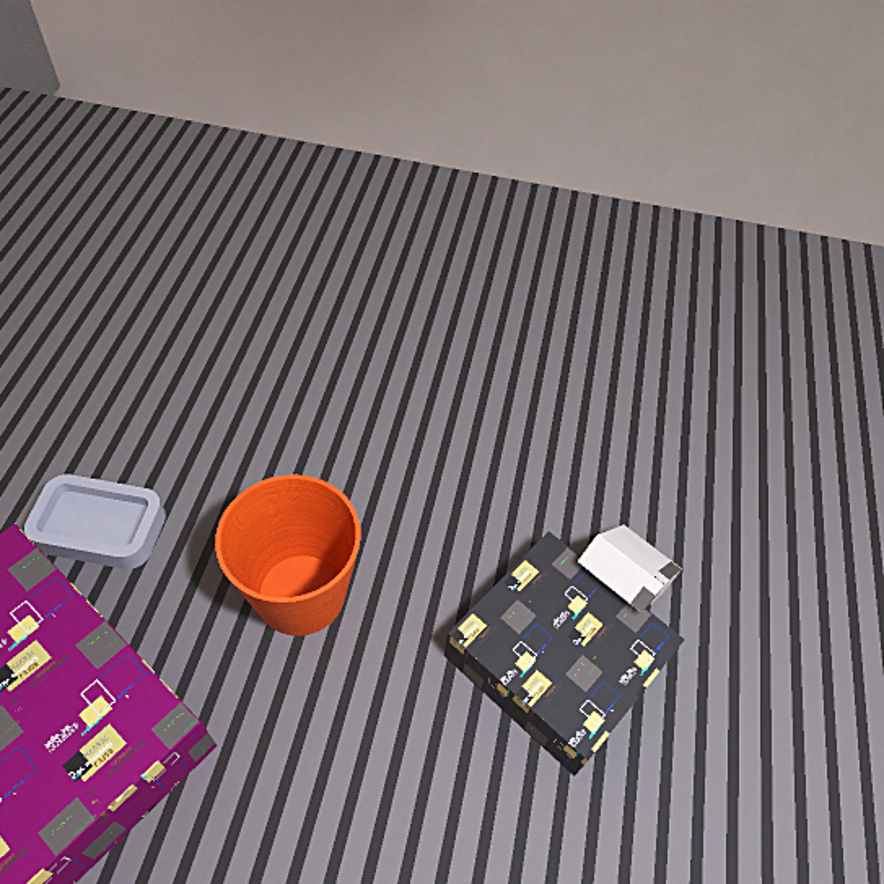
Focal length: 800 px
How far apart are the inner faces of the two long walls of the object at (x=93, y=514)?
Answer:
42 mm
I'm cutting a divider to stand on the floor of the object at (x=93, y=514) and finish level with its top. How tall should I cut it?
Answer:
11 mm
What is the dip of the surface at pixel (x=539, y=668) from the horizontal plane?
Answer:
0 deg
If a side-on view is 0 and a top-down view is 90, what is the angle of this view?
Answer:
55 deg
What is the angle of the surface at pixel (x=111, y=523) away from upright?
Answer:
90 deg
